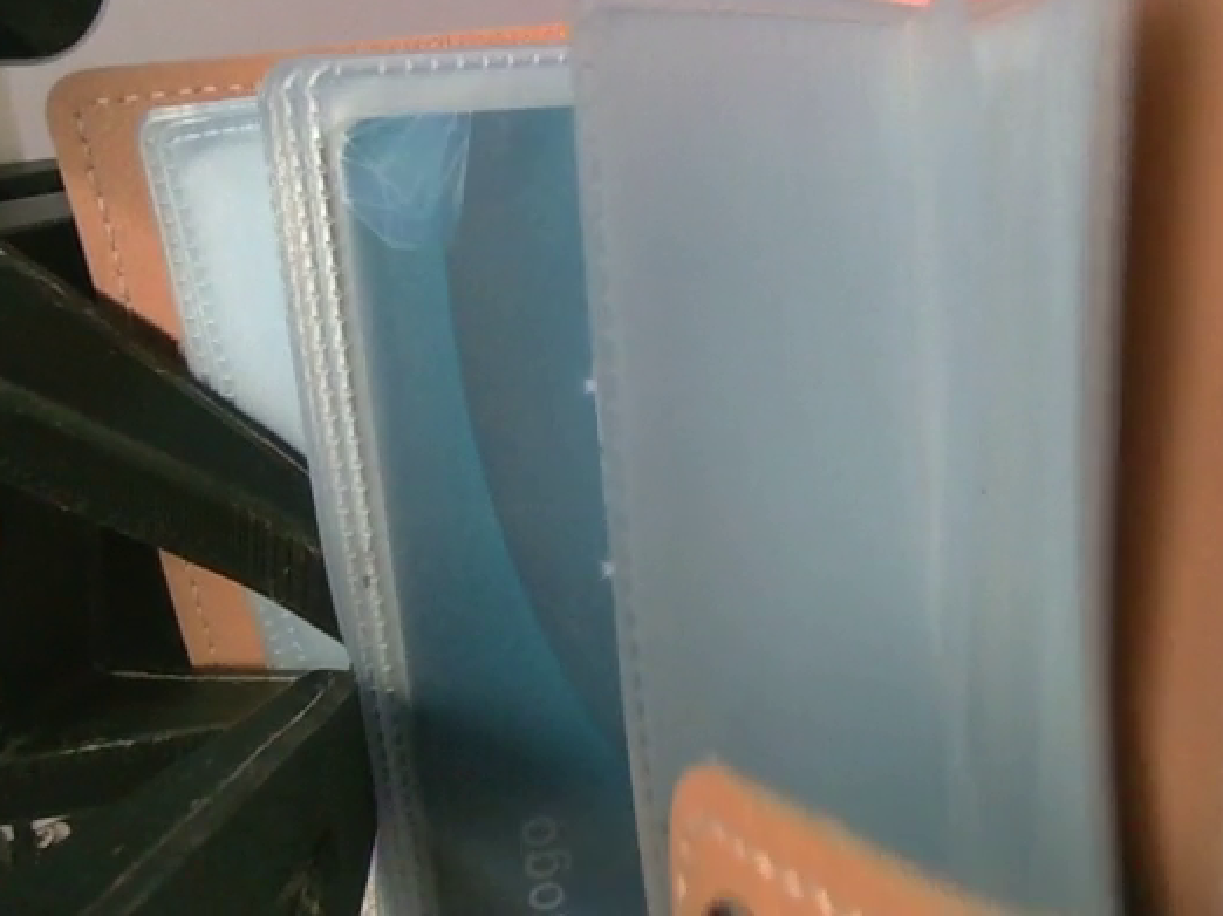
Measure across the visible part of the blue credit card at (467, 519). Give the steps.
Physical size ≈ 2.0 cm
Endpoints: (384, 527), (603, 507)
Apparent size = √((603 - 384)² + (527 - 507)²) = 220 px
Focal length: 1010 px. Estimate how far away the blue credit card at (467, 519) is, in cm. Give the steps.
Distance from the camera = focal length × physical size / apparent size = 1010 × 2.0 / 220 = 9.2 cm
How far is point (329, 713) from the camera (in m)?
0.085
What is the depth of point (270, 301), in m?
0.104
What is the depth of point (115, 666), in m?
0.124
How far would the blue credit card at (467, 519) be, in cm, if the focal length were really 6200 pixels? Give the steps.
Distance from the camera = focal length × physical size / apparent size = 6200 × 2.0 / 220 = 56.4 cm
